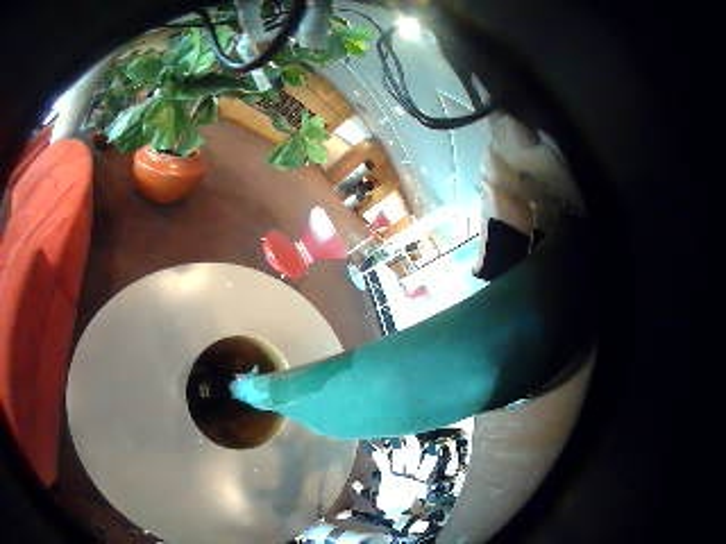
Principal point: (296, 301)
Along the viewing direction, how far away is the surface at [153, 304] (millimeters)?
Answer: About 320mm.
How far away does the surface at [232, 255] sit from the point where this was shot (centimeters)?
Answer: About 152.7cm.
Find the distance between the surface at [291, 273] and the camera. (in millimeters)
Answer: About 1237mm.
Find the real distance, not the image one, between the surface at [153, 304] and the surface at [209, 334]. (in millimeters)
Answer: About 155mm.
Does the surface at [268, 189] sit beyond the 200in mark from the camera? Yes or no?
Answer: No.
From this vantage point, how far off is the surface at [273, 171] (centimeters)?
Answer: About 320.9cm.
